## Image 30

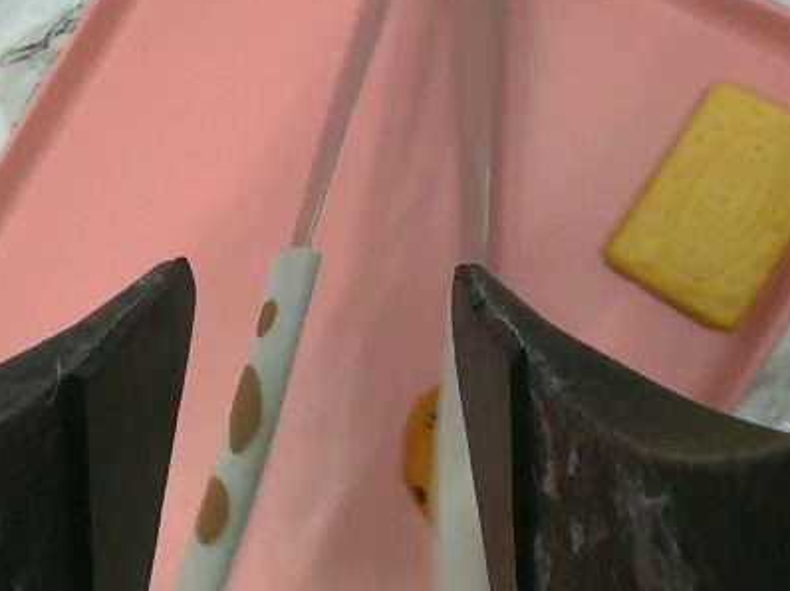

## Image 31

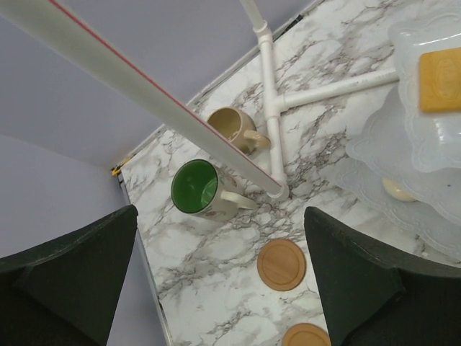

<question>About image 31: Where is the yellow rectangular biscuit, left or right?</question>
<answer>right</answer>
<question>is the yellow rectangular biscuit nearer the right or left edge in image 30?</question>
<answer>right</answer>
